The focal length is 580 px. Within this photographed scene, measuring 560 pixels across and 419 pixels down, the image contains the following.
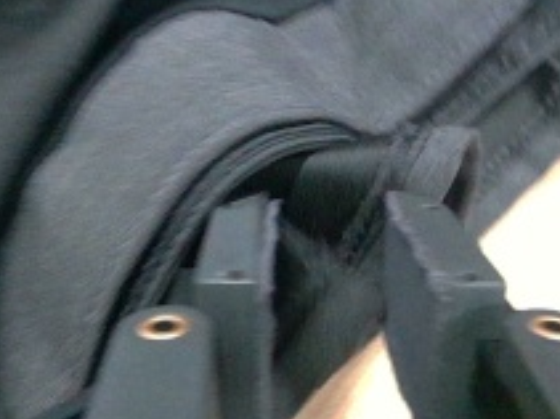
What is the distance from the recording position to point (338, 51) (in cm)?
17.2

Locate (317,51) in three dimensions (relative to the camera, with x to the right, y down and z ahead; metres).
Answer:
(0.011, -0.046, 0.172)

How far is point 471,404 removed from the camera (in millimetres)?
79

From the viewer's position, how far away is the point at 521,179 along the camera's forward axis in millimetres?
161

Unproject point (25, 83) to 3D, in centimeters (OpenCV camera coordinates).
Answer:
(-7.0, -3.4, 16.1)

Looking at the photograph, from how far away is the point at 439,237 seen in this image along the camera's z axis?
0.293 feet

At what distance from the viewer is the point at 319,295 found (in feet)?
0.374

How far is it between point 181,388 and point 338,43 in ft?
0.438

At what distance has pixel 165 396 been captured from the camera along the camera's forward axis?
6.1 cm

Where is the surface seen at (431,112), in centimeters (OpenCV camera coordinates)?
(4.1, -2.6, 15.9)

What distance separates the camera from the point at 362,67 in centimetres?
16.9

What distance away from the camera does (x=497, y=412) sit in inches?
2.79

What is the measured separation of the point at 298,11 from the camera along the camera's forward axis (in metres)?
0.180

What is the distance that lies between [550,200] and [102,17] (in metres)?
0.139
